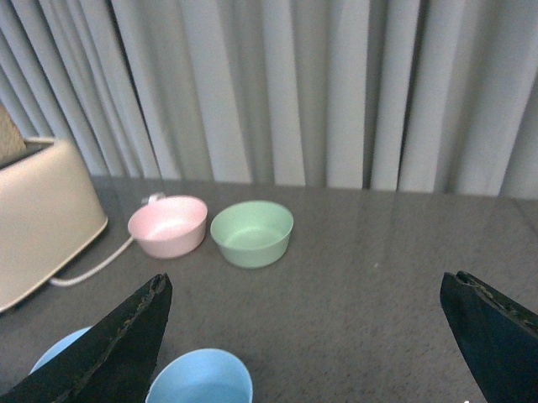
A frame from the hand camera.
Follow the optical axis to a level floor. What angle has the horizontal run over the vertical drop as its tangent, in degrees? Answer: 59
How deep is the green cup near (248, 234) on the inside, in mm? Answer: 41
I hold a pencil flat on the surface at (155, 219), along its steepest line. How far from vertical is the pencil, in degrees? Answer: 32
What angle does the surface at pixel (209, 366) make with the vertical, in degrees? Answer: 9
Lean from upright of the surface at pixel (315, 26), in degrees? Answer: 7
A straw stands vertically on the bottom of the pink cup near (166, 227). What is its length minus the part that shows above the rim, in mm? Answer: 39
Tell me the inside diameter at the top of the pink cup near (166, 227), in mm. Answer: 107
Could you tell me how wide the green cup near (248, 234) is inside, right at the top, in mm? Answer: 114
